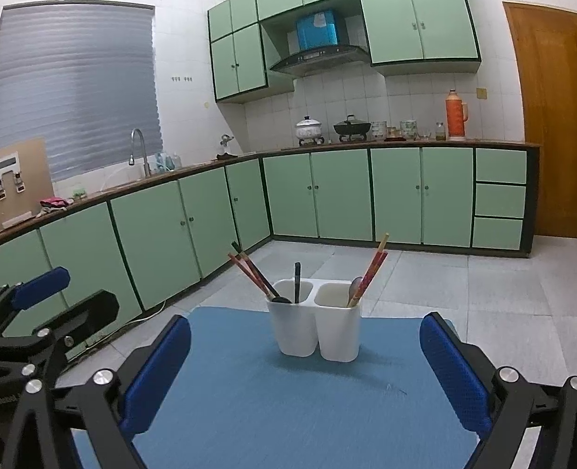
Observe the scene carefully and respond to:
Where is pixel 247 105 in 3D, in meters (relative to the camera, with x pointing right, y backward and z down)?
(-0.458, -2.899, -1.417)

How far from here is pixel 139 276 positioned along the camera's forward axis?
59.03 inches

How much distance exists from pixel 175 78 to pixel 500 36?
280.7cm

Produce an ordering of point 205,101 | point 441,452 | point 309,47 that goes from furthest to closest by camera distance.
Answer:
point 205,101, point 309,47, point 441,452

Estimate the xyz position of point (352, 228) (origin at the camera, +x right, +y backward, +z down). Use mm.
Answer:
(490, -2168, -43)

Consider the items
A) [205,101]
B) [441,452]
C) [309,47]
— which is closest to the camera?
[441,452]

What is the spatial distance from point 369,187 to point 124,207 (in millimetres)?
1613

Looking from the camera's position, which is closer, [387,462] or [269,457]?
[387,462]

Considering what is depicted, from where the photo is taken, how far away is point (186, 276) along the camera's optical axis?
1.79 metres

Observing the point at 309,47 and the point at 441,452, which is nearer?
the point at 441,452

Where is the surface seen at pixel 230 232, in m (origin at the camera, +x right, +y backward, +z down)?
(-0.439, -2.131, -0.014)

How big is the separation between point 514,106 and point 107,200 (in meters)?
2.90

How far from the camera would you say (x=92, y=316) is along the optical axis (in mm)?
117

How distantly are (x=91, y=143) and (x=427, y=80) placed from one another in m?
2.63

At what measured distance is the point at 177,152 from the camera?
7.436 ft

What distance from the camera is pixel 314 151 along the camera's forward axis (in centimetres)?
210.4

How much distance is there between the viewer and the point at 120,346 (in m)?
1.29

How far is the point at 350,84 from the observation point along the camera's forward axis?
2.27m

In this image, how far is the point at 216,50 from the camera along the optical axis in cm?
234.3

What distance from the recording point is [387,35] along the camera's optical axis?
156.8 cm

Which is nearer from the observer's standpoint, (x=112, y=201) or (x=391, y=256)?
(x=112, y=201)

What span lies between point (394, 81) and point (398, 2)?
2.458 ft

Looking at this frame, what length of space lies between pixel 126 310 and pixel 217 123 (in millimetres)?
1957
